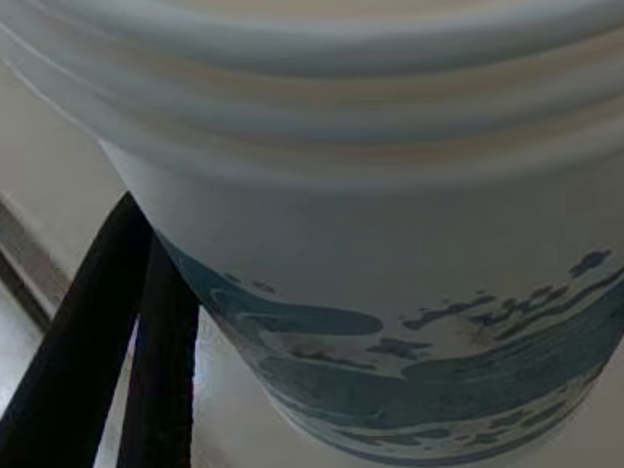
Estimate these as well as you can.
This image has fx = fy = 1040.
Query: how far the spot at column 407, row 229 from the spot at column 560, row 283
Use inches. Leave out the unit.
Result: 0.8
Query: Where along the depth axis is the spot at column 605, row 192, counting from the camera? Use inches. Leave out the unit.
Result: 3.3
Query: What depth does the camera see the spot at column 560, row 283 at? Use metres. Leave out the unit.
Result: 0.096
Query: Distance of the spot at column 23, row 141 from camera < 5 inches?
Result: No.
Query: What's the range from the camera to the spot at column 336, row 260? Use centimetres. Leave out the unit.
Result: 8.9
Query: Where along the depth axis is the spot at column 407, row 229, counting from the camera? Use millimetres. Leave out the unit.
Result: 82
